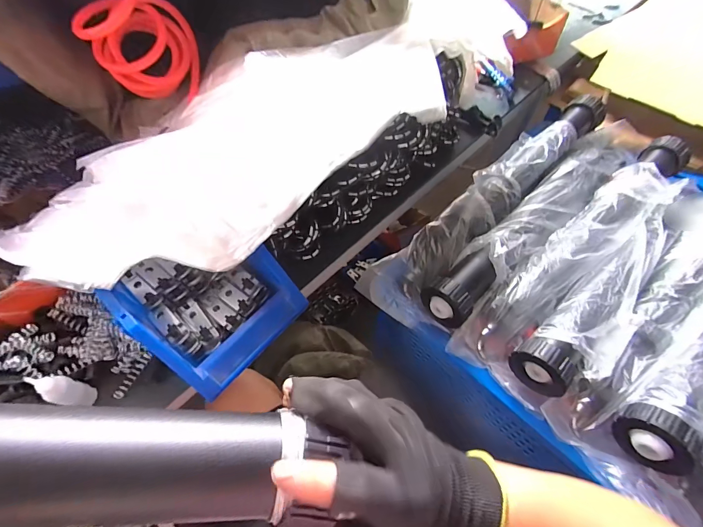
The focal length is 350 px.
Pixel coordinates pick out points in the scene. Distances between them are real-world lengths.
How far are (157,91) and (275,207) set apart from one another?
23.4 cm

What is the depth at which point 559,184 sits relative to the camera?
584 mm

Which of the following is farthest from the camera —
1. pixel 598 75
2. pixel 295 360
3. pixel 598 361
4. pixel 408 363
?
pixel 598 75

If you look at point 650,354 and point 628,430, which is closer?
point 628,430

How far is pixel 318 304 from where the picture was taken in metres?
0.987

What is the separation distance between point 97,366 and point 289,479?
347 millimetres

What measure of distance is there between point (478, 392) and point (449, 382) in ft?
0.215

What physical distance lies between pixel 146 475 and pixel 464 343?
0.405m

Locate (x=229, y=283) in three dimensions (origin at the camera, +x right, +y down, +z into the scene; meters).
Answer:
(-0.151, 0.025, 0.439)

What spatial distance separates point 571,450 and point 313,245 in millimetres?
407

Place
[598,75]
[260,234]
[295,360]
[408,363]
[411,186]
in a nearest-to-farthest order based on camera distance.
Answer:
[260,234] < [411,186] < [408,363] < [295,360] < [598,75]

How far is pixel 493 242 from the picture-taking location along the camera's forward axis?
48.0cm

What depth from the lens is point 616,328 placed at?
1.455ft

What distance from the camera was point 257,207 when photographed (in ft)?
1.177

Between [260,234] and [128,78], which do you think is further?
[128,78]

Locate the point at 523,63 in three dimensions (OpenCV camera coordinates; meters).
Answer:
(0.339, -0.393, 0.696)

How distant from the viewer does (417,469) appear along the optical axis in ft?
0.664

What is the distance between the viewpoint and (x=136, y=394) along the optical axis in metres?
0.400

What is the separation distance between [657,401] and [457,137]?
1.453 feet

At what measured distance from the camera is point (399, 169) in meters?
0.519

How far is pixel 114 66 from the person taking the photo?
40.4cm

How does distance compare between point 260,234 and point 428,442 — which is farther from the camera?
point 260,234

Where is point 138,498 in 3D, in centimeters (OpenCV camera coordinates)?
(-10.1, 11.1, 16.8)
